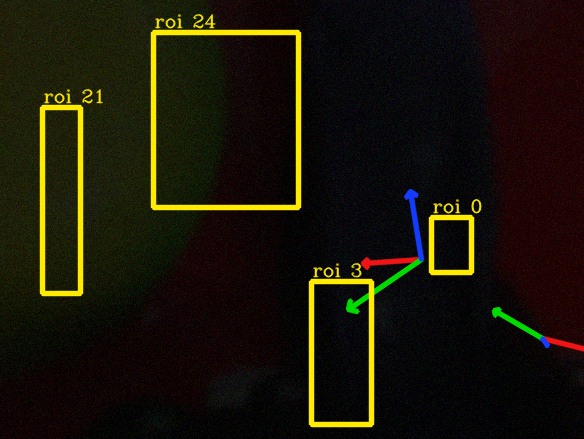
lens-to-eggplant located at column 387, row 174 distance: 17 cm
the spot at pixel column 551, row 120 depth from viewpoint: 23 cm
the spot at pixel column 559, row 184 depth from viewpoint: 23 cm
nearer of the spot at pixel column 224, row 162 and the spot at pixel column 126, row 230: The spot at pixel column 126, row 230
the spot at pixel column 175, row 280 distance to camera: 22 cm
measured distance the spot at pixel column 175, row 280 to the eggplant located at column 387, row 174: 6 cm
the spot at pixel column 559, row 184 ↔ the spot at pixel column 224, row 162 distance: 6 cm
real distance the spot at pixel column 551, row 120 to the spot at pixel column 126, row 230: 10 cm
